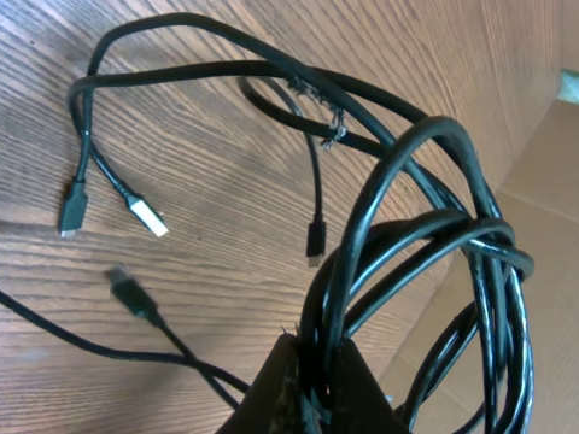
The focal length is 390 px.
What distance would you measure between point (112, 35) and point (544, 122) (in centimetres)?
77.7

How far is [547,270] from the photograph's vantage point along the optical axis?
64.1 centimetres

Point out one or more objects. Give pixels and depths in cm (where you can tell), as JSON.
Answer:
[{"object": "cables", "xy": [481, 229]}, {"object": "silver plug", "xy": [151, 223], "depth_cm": 26.9}]

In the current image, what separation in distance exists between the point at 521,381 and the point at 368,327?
487 mm

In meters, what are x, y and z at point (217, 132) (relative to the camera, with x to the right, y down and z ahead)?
(-0.048, -0.058, 0.274)

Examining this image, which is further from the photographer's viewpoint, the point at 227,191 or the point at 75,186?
the point at 227,191

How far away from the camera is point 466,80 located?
1.519 ft

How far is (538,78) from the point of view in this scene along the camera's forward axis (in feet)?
2.028

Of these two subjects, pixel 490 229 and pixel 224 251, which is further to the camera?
pixel 224 251

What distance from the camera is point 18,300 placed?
0.241m

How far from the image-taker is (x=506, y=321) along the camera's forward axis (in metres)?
0.128

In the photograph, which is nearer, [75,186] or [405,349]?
[75,186]

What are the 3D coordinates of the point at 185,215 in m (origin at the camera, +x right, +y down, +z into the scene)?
(-0.074, -0.001, 0.289)

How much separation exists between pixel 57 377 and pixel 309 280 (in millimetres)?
239

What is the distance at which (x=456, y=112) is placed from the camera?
0.482 metres

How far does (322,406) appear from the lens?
0.086 meters

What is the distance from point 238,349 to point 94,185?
234 mm

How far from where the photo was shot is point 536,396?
600 millimetres
